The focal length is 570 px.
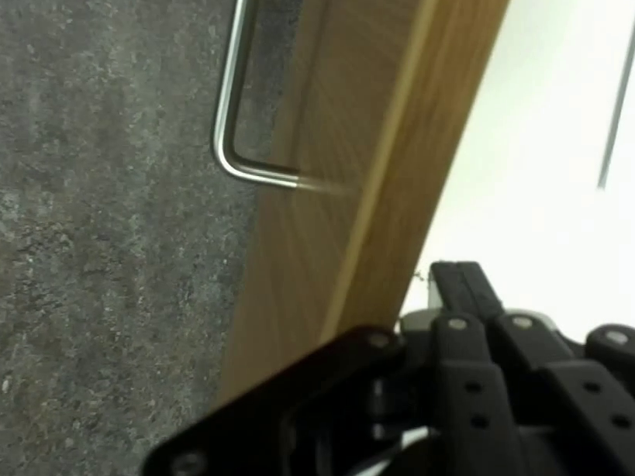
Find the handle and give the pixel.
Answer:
(226,102)

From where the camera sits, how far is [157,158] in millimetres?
978

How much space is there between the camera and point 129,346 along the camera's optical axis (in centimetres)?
114.0

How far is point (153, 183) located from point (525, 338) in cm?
94.2

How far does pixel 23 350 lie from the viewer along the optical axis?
111.5 centimetres

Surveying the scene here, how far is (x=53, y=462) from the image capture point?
1248mm

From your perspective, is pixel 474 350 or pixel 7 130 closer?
pixel 474 350

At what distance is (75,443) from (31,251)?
457 millimetres

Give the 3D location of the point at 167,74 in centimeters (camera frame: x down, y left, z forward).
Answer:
(-26.2, 23.9, 91.9)

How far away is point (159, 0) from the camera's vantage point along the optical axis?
34.24 inches

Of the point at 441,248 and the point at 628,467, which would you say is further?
the point at 441,248

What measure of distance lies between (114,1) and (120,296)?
519 millimetres

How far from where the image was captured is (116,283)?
1.08 m

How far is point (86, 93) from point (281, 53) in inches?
12.41

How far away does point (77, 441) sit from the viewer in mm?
1231

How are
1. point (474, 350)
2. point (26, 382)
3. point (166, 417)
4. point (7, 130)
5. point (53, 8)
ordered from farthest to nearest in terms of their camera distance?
1. point (166, 417)
2. point (26, 382)
3. point (7, 130)
4. point (53, 8)
5. point (474, 350)

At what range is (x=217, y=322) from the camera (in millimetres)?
1135

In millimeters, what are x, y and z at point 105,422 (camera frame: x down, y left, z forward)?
(384, 440, 1218)
